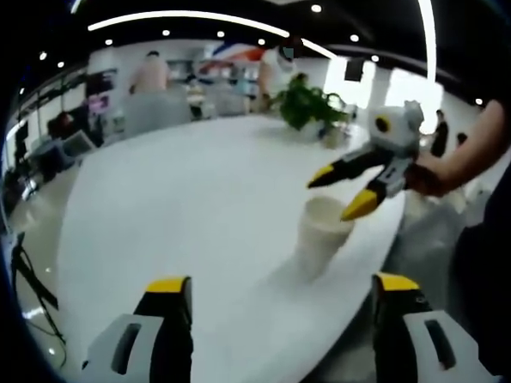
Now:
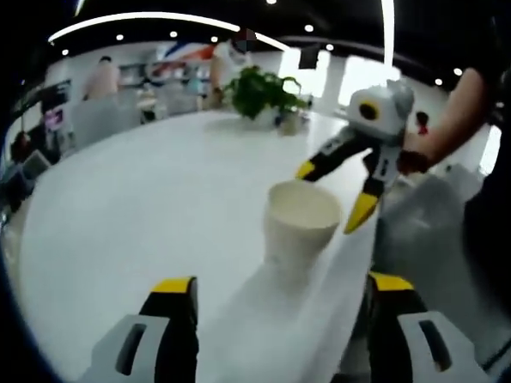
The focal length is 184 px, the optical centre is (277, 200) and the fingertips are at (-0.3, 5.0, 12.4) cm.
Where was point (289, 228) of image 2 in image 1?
[313, 231]
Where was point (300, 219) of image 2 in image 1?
[323, 223]
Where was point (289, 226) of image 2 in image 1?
[314, 229]
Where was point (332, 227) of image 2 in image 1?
[347, 231]
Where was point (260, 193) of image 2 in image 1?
[297, 200]
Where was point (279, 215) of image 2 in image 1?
[310, 220]
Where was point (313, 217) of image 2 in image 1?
[334, 225]
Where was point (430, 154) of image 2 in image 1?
[444, 172]
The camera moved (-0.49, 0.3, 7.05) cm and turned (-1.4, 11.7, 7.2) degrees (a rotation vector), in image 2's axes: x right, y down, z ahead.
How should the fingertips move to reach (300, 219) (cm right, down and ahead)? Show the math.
In image 1: (323, 223)
Lens distortion: too large to triangulate
Estimated depth ~ 17.1 cm
Right of the camera = (x - centre x) * depth / focal length = (300 - 277) * 17.1 / 184 = 2.1 cm
Down from the camera = (y - centre y) * depth / focal length = (219 - 200) * 17.1 / 184 = 1.8 cm
Offset = (right, down, depth) - fingertips = (2.1, 1.8, 17.1) - (-0.3, 5.0, 12.4) = (2.4, -3.2, 4.7) cm
Would closing now pinch that exact spot? no
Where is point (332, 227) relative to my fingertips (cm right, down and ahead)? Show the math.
In image 1: (347, 231)
Lens distortion: too large to triangulate
Estimated depth ~ 14.9 cm
Right of the camera ~ 4.7 cm
Down from the camera ~ 2.3 cm
Offset = (right, down, depth) - fingertips = (4.7, 2.3, 14.9) - (-0.3, 5.0, 12.4) = (5.0, -2.7, 2.5) cm
Would closing now pinch that exact spot? no
